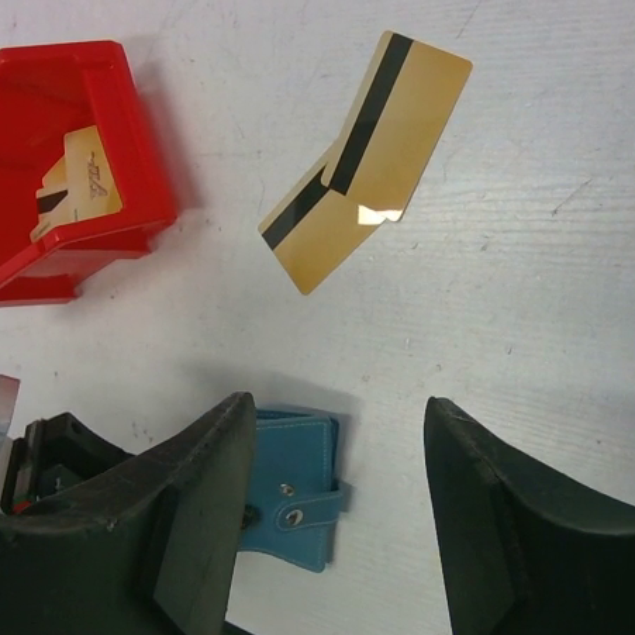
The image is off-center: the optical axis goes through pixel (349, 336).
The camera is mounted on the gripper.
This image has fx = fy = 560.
(1) camera frame (x right, y down, z forward): where is the gold credit card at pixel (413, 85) relative to the fingertip point, in cm?
Solution: (3.6, -14.6, 13.1)
